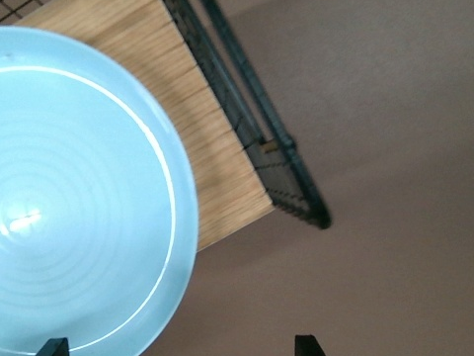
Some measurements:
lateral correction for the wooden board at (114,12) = left
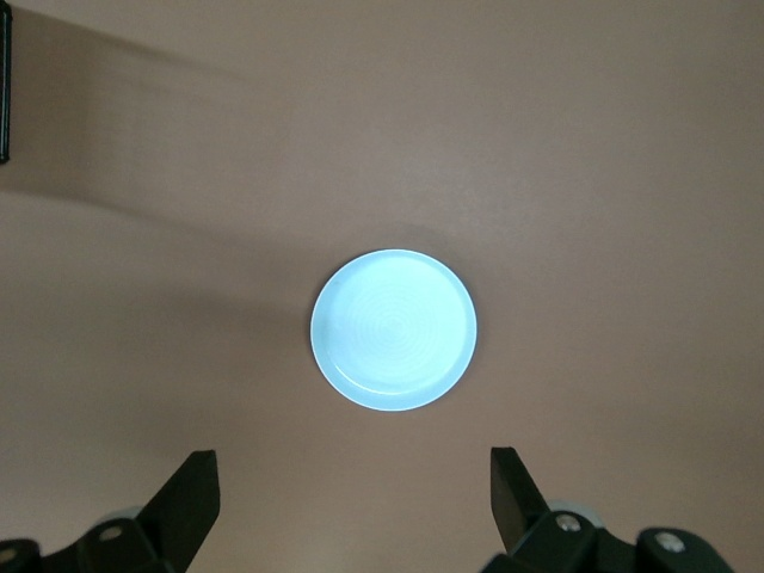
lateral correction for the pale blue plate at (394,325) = right
